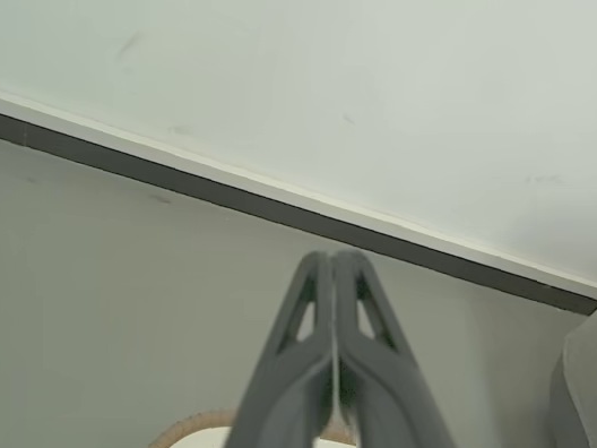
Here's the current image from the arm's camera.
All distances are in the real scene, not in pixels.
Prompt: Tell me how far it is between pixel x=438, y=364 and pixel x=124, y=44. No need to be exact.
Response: roughly 22 inches

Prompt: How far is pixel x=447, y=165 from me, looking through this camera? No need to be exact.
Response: roughly 30 inches

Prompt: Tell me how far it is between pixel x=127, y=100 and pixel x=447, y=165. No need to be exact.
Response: roughly 17 inches

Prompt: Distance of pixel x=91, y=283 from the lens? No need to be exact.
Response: roughly 25 inches

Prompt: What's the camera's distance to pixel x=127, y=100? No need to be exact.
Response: roughly 28 inches

